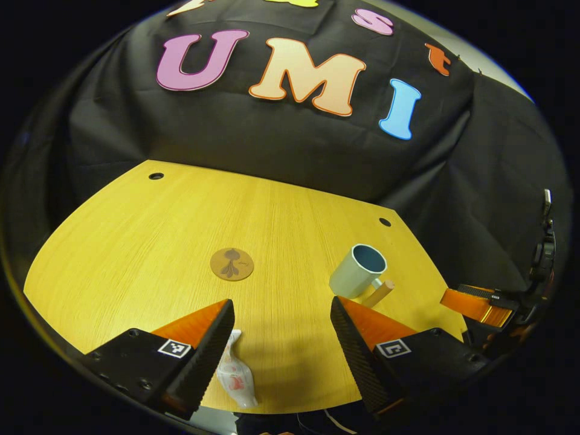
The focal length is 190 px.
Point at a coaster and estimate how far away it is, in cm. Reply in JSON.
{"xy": [232, 264], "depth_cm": 36.5}
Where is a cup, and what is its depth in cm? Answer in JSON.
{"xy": [345, 278], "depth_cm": 32.7}
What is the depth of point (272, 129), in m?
0.603
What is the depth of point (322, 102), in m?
0.532
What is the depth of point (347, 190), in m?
0.765
